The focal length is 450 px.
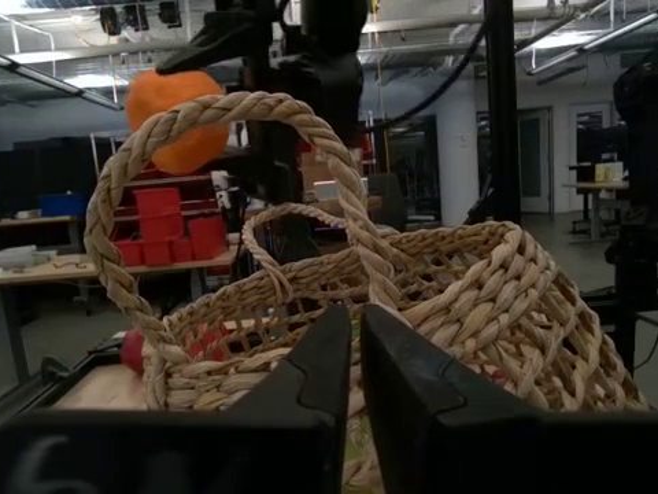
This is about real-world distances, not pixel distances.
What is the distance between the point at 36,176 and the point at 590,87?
5742 mm

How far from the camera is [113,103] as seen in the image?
4.416m

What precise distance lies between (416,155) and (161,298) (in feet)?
10.079

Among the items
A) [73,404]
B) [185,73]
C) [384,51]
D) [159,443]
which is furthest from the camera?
[384,51]

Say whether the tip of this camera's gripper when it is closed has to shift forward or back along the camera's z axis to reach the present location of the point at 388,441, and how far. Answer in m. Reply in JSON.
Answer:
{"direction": "back", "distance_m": 0.027}

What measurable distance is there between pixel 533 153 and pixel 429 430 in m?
5.395

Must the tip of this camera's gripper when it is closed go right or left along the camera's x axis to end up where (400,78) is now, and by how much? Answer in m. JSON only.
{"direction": "right", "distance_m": 0.752}

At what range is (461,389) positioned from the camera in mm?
65

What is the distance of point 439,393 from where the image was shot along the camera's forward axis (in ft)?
0.209

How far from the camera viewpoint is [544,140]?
4.851 m

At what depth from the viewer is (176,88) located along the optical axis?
0.982 ft

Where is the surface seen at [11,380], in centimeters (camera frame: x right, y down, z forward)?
(-199.7, 84.1, 271.4)

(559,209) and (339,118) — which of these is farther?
(559,209)

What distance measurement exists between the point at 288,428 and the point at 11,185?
528.7 centimetres

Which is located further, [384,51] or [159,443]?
[384,51]

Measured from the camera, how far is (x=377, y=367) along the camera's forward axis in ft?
0.284

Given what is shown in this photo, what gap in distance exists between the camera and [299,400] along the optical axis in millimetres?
60

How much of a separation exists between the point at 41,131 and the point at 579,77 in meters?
5.660

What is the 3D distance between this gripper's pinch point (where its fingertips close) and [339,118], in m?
0.277

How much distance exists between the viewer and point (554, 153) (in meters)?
4.848

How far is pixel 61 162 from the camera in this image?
413.5 cm

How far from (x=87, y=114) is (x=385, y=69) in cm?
309.9

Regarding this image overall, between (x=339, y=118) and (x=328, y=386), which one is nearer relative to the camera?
(x=328, y=386)

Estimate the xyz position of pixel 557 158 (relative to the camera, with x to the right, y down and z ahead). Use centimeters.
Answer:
(247.3, -95.8, 485.1)

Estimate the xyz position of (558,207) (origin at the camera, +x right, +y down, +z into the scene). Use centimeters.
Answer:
(250.2, -42.5, 487.5)

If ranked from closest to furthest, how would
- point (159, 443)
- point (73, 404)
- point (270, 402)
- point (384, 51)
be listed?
point (159, 443), point (270, 402), point (73, 404), point (384, 51)

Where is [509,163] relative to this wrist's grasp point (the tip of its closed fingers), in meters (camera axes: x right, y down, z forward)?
(0.271, -0.148, 0.582)
